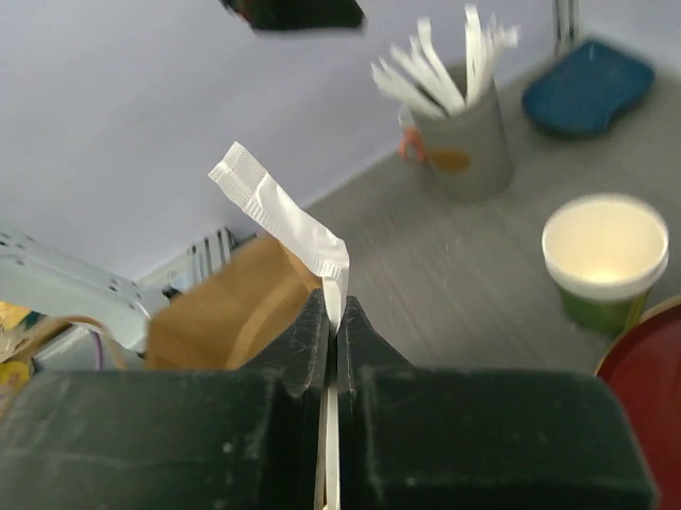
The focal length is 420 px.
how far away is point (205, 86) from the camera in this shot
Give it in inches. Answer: 25.1
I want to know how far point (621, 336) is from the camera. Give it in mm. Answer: 376
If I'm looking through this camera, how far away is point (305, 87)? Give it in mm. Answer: 686
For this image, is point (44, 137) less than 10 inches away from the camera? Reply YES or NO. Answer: NO
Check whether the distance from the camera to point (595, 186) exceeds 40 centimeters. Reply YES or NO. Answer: YES
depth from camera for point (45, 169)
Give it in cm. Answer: 64.3
